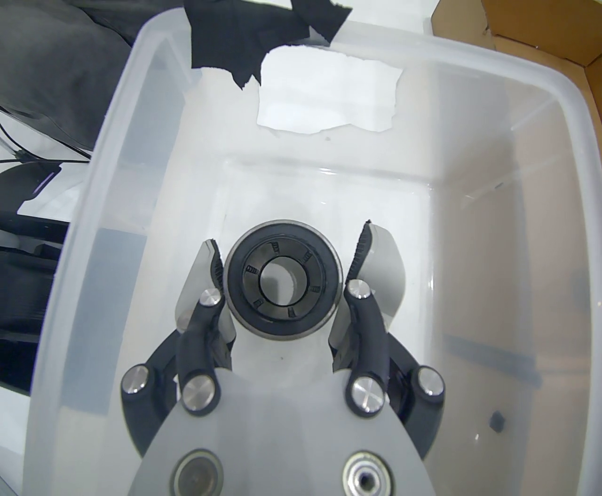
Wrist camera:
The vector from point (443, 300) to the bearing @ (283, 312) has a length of 0.126 metres.
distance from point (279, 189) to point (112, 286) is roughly 0.125 metres
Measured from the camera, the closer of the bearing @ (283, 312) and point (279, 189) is the bearing @ (283, 312).
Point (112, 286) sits 0.085 metres from the camera.
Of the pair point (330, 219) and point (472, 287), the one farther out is point (330, 219).
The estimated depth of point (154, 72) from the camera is 0.090 metres.
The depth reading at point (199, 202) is 0.174 metres.
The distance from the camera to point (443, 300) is 0.155 metres.
